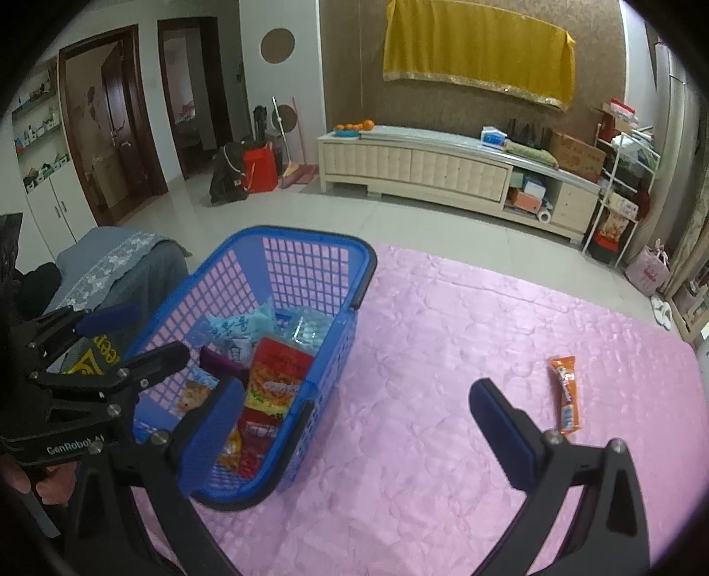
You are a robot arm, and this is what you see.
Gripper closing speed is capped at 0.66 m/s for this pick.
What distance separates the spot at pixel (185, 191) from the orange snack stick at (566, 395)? 263.0 centimeters
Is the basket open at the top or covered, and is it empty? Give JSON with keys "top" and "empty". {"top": "open", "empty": false}
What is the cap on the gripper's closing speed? The gripper's closing speed is capped at 0.66 m/s.
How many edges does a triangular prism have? Nine edges
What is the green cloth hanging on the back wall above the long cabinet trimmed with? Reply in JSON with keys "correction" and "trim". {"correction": "the cloth is yellow, not green", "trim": "a pale decorative band along the bottom edge"}
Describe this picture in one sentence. Gripper jaws reach over a pink quilted surface holding a plastic basket of packaged items and a lone orange packet, with a living room that has a long low cabinet and open doorways behind.
